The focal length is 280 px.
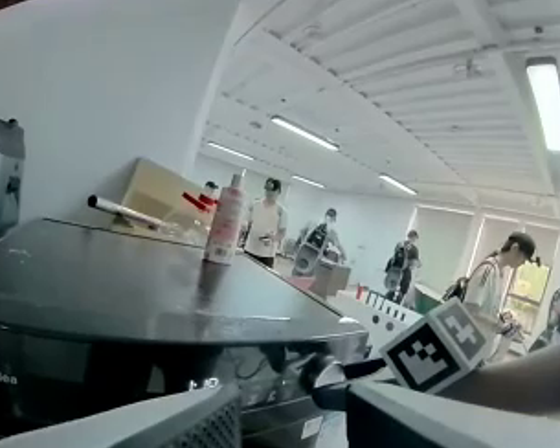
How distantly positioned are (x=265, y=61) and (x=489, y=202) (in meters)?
4.172

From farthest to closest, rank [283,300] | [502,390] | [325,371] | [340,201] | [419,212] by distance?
[340,201]
[419,212]
[283,300]
[325,371]
[502,390]

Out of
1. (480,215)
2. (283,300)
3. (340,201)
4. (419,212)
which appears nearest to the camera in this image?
(283,300)

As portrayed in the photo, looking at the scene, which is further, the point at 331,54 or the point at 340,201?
the point at 340,201

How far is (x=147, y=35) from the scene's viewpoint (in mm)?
1341

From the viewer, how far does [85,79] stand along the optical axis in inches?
48.24

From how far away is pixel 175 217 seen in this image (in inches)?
45.15

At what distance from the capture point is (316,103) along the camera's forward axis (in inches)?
137.46

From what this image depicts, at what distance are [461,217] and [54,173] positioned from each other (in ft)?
17.052

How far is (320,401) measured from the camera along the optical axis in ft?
0.951

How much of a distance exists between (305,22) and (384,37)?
0.651m

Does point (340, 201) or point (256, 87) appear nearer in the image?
point (256, 87)

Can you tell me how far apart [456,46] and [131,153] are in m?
2.357

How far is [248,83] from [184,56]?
6.798ft

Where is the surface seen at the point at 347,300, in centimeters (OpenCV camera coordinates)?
(84.5, 94.8, 329.8)

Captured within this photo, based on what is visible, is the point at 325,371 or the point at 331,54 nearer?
the point at 325,371

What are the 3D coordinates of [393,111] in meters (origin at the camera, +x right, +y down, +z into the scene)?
(1.341, -1.381, 3.083)

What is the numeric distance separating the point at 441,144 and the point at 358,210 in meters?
2.255

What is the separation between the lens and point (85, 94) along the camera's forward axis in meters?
1.249

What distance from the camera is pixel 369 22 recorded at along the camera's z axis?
71.86 inches

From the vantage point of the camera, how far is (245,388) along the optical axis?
0.287m

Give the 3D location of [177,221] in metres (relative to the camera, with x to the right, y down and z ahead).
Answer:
(-0.432, -0.016, 1.141)

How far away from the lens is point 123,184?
1.481 m
